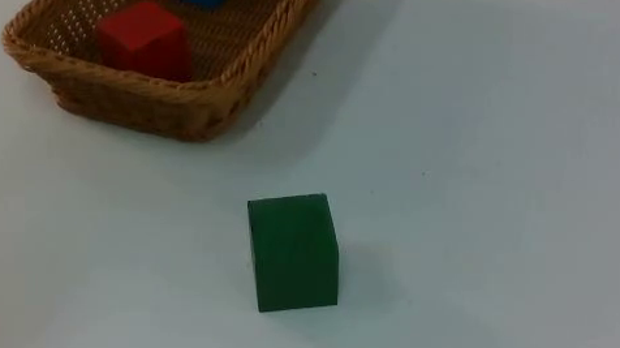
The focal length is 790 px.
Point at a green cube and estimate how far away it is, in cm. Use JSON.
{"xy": [292, 228], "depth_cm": 46.3}
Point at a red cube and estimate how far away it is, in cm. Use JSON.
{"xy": [142, 39], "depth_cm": 57.2}
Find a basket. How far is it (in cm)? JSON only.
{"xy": [136, 101], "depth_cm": 56.5}
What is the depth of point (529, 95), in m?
0.602
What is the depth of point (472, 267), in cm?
49.8
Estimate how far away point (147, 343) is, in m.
0.477
